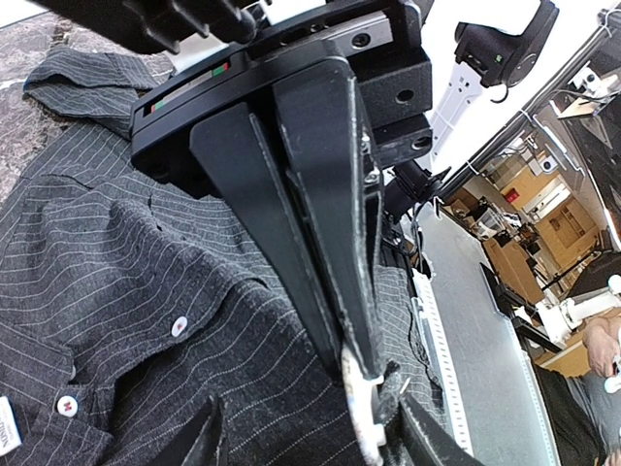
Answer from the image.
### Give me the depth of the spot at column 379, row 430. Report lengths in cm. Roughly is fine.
7 cm.

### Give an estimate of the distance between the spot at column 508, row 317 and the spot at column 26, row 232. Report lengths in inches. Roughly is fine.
37 in.

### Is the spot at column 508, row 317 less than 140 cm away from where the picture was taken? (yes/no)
Yes.

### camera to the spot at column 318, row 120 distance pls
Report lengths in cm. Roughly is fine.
8 cm.

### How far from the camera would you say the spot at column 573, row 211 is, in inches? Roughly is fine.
140 in.

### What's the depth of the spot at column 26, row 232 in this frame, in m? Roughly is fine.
0.19 m.

